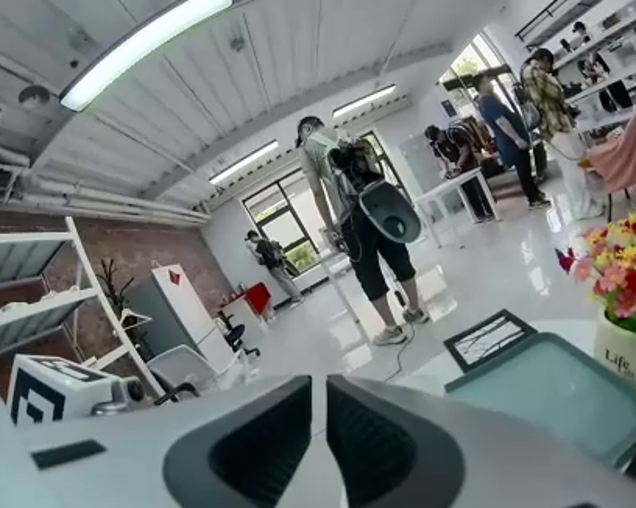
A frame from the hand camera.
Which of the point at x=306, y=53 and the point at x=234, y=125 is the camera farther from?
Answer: The point at x=234, y=125
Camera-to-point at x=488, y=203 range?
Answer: Roughly 2.86 metres
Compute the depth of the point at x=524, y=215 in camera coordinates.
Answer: Roughly 2.30 metres
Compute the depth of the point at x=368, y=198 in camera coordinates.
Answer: Roughly 1.43 metres
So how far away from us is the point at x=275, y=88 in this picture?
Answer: Roughly 2.56 metres
